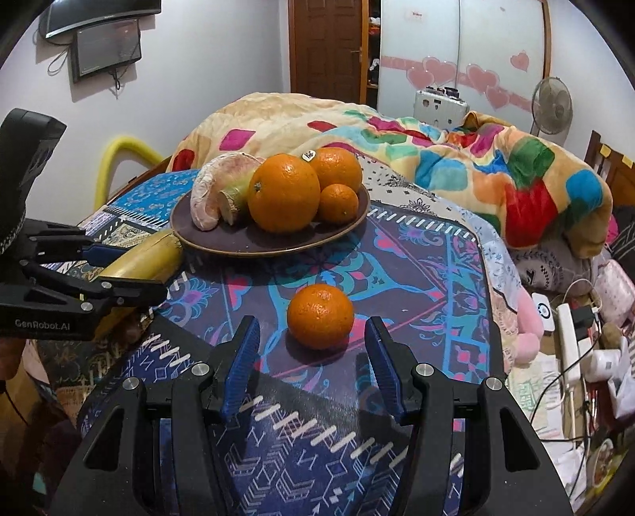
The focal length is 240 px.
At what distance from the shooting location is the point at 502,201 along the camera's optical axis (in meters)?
0.37

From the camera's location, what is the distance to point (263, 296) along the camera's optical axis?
0.16m

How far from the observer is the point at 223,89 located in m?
1.48

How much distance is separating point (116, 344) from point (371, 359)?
0.537ft

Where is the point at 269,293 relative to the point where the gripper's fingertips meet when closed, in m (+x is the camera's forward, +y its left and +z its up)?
(0.035, 0.029, 0.016)

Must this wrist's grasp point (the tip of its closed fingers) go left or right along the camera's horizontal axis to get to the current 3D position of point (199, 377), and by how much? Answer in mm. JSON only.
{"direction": "left", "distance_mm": 38}

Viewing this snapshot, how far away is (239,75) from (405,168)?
1963 mm

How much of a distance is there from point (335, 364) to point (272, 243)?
0.11 m

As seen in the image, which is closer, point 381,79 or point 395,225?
point 395,225

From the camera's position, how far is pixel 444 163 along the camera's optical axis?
0.45 m

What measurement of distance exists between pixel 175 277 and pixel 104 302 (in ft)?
0.25

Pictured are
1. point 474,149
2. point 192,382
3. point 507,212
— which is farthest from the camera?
point 474,149

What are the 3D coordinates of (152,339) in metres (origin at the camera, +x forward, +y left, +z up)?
(0.132, 0.103, -0.050)

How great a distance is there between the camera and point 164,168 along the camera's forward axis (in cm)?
67.0

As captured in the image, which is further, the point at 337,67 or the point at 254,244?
the point at 337,67

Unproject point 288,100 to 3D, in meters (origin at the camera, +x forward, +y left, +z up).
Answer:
(0.733, 0.076, 0.580)

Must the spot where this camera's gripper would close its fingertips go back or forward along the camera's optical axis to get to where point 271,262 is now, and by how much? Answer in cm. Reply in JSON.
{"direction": "forward", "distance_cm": 5.7}

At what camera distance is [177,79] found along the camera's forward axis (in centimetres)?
105.5

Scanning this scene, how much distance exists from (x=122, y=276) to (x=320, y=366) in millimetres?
142

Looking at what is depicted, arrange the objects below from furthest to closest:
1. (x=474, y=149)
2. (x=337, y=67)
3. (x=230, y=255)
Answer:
(x=337, y=67) > (x=474, y=149) > (x=230, y=255)

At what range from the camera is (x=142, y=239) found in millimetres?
219

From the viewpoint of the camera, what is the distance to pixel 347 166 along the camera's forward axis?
0.20m

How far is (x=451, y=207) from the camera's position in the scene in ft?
0.79

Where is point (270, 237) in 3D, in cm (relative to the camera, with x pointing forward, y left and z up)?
(19.9, 3.2, 2.1)

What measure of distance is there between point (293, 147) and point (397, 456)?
55.9 cm

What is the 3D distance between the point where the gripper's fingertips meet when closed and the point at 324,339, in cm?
1.2

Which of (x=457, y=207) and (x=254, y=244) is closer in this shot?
(x=254, y=244)
